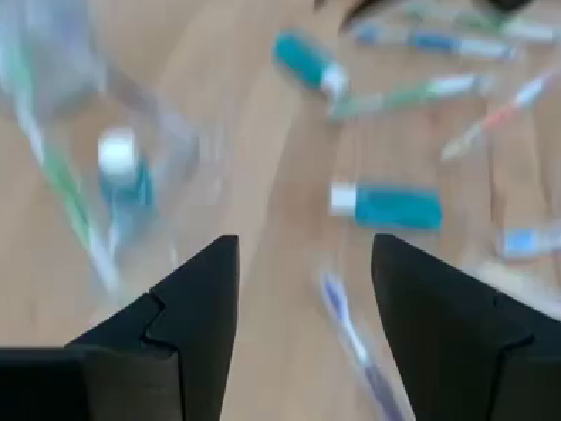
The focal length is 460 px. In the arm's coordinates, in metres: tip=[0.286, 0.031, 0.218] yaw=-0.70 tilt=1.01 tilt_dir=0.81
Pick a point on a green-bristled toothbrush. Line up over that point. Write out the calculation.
Green-bristled toothbrush: at (445, 87)
Spot straight below the gripper: (243, 417)
Offset right in the picture ≈ 0.199 m
Offset up in the picture ≈ 0.301 m
Picture right, in the arm's axes = (cos(yaw), sin(yaw)) = (cos(-0.70), sin(-0.70)) = (0.765, -0.644)
Picture up, in the arm's axes = (-sin(yaw), cos(yaw)) = (0.644, 0.765)
Move = offset right · picture right + offset up · picture up = 0.199 · (0.765, -0.644) + 0.301 · (0.644, 0.765) = (0.346, 0.102) m
Target = tip + move = (0.286, 0.031) + (0.346, 0.102) = (0.632, 0.133) m
Distance to move = √(0.346² + 0.102²) = 0.361 m
Lined up already (within 0.02 m)? 0.361 ≥ 0.02, so no
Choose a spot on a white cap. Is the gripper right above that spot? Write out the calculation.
White cap: at (120, 152)
Spot straight below the gripper: (243, 417)
Offset right in the picture ≈ -0.085 m
Offset up in the picture ≈ 0.129 m
Picture right, in the arm's axes = (cos(yaw), sin(yaw)) = (cos(-0.70), sin(-0.70)) = (0.765, -0.644)
Picture up, in the arm's axes = (-sin(yaw), cos(yaw)) = (0.644, 0.765)
Move = offset right · picture right + offset up · picture up = -0.085 · (0.765, -0.644) + 0.129 · (0.644, 0.765) = (0.018, 0.153) m
Target = tip + move = (0.286, 0.031) + (0.018, 0.153) = (0.304, 0.184) m
Distance to move = √(0.018² + 0.153²) = 0.154 m
Lined up (within 0.02 m)? 0.154 ≥ 0.02, so no
